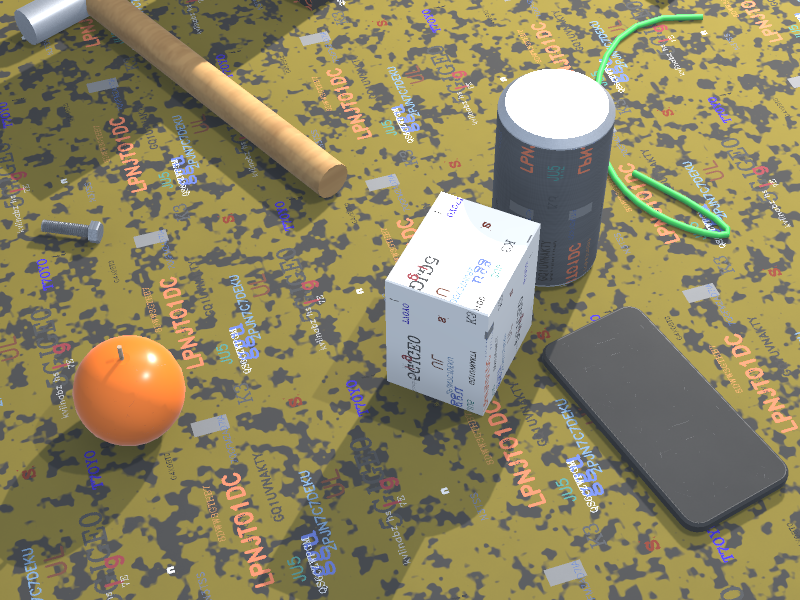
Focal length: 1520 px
- distance camera the box located at (460, 302)
- 0.799 m.
- how about the surface at (631, 41), is it farther than 0.5 m from the camera
(Y/N)
- Y.
- what is distance between the bolt located at (75, 229) and the phone located at (665, 418)
- 0.378 m.
- what depth is the can located at (555, 165) at
- 0.841 m.
- Estimate depth: the surface at (739, 438).
- 0.839 m.
- Is the phone located at (665, 418) nearer the camera than the surface at (335, 51), or is it the reverse?
- The phone located at (665, 418).
- Depth to the bolt located at (75, 229), please.
- 0.944 m.
- Checking: how far is the surface at (82, 261) from my camera right now?
- 0.939 m.
